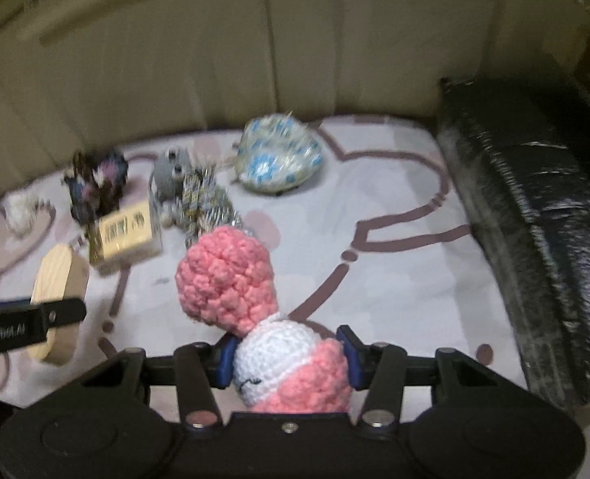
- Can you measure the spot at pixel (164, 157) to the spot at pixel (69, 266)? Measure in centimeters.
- ~14.3cm
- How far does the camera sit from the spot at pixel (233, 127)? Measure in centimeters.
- ~35.2cm
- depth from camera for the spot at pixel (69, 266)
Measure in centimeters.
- ~17.0cm
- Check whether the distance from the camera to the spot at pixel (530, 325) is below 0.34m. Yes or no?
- yes
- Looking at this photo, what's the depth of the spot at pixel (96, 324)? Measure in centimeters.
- ~22.4cm
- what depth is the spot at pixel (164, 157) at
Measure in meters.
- ~0.269m
